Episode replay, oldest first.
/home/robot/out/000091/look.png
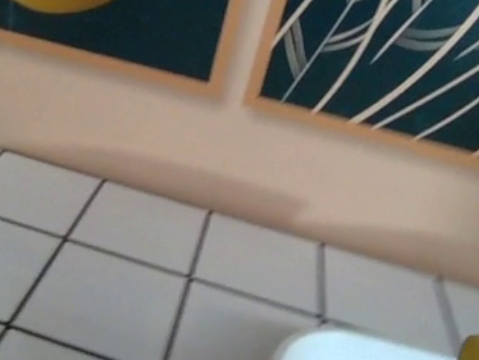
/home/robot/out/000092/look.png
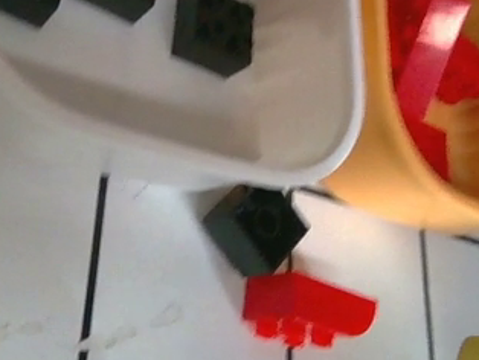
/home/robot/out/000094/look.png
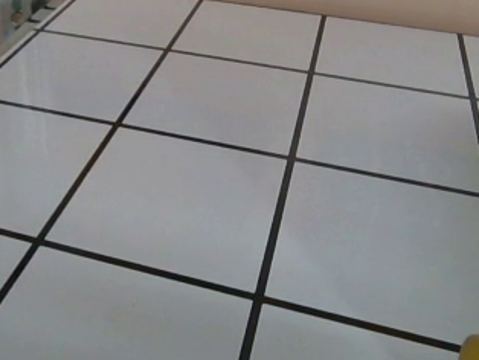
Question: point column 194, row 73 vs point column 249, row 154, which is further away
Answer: point column 194, row 73

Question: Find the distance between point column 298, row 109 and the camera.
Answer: 371 millimeters

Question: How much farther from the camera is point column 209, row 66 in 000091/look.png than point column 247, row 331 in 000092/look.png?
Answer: 226 millimeters

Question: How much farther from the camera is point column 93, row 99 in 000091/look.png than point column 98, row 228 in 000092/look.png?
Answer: 283 millimeters

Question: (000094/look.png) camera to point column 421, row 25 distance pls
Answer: 483 millimeters

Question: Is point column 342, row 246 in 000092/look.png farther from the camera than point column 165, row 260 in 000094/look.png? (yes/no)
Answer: yes

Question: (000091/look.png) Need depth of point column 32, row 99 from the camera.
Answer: 518 millimeters

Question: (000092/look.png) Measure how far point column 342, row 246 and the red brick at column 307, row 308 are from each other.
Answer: 74 millimeters

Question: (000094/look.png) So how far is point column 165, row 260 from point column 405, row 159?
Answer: 150 millimeters

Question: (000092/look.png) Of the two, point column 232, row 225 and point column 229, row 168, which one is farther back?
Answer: point column 232, row 225

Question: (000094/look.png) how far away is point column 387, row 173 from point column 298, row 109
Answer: 70 millimeters

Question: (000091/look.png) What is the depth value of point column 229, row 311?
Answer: 433 millimeters

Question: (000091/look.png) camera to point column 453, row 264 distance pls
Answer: 547 millimeters

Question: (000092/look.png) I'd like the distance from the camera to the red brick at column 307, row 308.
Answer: 246 millimeters

